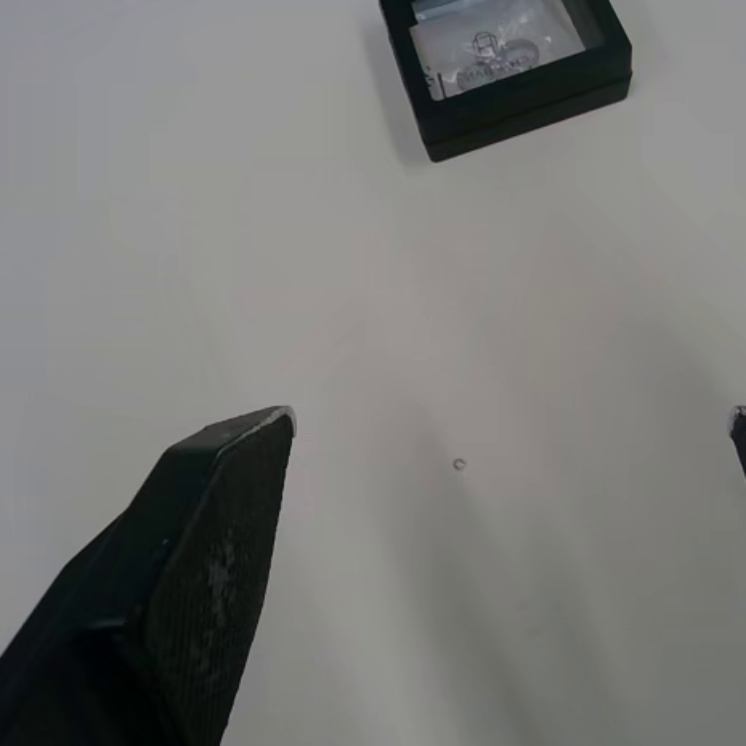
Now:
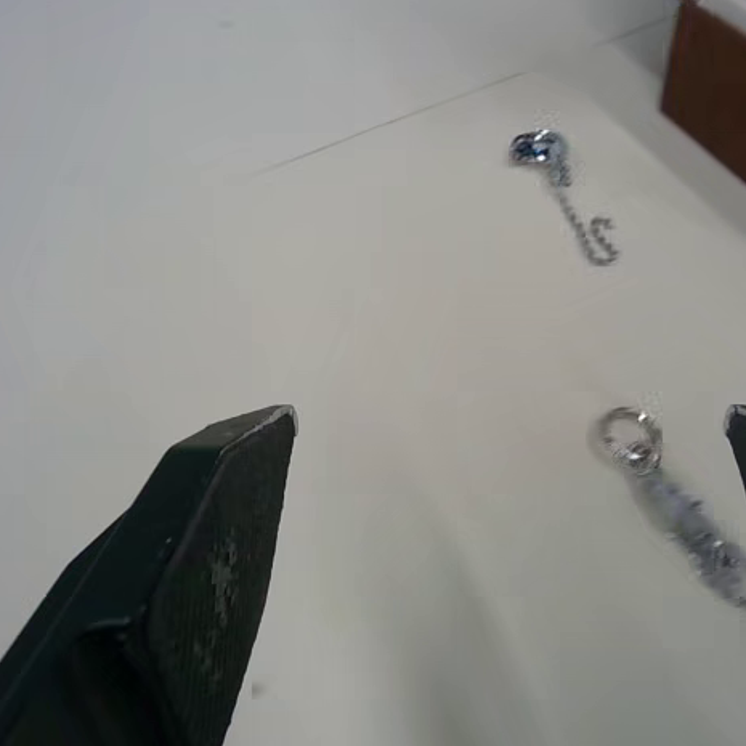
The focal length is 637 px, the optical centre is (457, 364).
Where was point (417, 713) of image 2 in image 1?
[632, 475]
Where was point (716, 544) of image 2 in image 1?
out of view
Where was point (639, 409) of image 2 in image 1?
out of view
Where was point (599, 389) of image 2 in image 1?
out of view
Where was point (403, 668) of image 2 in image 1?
[611, 434]
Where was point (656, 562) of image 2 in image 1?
out of view
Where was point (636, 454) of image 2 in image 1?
out of view
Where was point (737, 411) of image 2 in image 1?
on the gripper
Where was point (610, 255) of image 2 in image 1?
out of view
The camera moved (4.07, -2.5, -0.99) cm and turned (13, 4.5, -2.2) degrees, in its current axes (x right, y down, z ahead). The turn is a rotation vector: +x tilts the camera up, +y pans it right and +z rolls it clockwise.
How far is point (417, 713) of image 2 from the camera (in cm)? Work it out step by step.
Match in image 1: (632, 475)
Lens distortion: small
Corrected for the turn = (632, 475) rotated by (-13, -4.5, 2.2) degrees = (582, 635)
Parallax in x = 582 - 417 = 165 px
Pixels from centre = 582 - 457 = 125 px
Depth = (focal length * move right - pixels from centre * move ahead) / parallax = (637 * 4.07 - 125 * (-0.99)) / 165 = (2592.59 - (-123.75)) / 165 = 2716.34 / 165 = 16.5 cm
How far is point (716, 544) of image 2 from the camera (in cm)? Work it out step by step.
Match in image 1: out of view, so can't triangulate
Depth by eye ~ 18.1 cm
